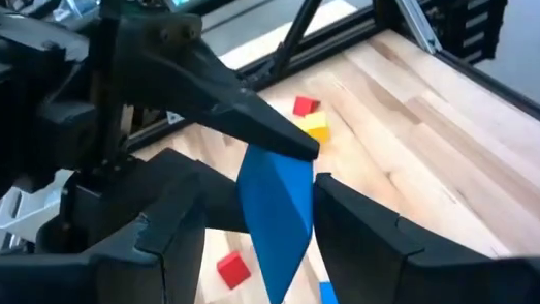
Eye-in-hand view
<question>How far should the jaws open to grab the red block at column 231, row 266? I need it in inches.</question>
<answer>Something like 1.3 inches.</answer>
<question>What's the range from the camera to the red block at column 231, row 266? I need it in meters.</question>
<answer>Maybe 0.401 meters.</answer>
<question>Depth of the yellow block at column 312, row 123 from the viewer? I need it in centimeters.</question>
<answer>Its depth is about 48.1 centimeters.</answer>
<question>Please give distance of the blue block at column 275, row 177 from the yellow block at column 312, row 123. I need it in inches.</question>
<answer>15.1 inches or so.</answer>
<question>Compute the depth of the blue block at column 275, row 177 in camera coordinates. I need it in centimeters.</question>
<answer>That's 11.4 centimeters.</answer>
